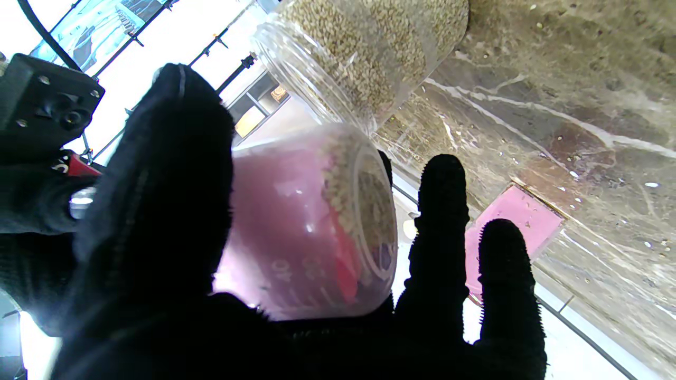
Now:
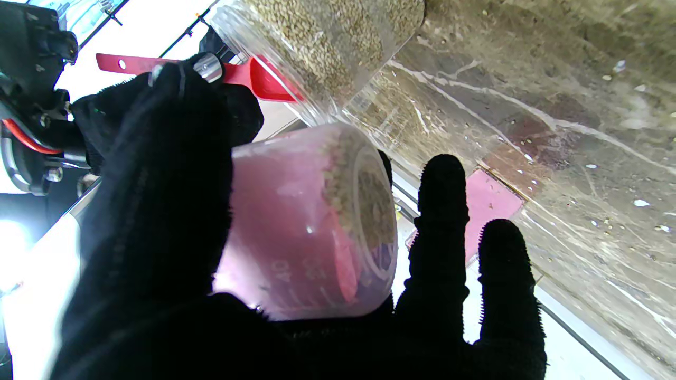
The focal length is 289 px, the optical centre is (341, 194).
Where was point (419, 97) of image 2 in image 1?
[450, 112]
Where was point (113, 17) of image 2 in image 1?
[135, 38]
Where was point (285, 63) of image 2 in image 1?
[329, 80]
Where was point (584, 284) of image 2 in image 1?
[626, 307]
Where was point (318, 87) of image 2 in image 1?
[361, 104]
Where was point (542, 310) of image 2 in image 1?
[574, 333]
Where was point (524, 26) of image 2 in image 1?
[586, 38]
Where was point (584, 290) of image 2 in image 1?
[626, 313]
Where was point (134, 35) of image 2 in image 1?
[153, 56]
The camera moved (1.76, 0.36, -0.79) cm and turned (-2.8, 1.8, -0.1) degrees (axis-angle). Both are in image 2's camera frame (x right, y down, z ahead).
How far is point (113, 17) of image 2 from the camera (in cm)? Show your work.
In image 1: (135, 38)
Lens distortion: small
Corrected for the turn = (135, 38) rotated by (2.8, -1.8, 0.1) degrees = (115, 15)
Parallax in x = 115 − 113 = 2 px, too small to triangulate
Estimated depth ≈ 152.4 cm
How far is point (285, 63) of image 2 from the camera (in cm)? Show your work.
In image 1: (329, 80)
Lens distortion: small
Corrected for the turn = (329, 80) rotated by (2.8, -1.8, 0.1) degrees = (320, 63)
Parallax in x = 320 − 285 = 35 px
Pixels from centre = 320 − 341 = -21 px
Depth = (focal length × move right − pixels from centre × move ahead) ÷ parallax = (289 × 1.76 − (-21) × (-0.79)) ÷ 35 = (508.64 − 16.59) ÷ 35 = 492.05 ÷ 35 = 14.1 cm
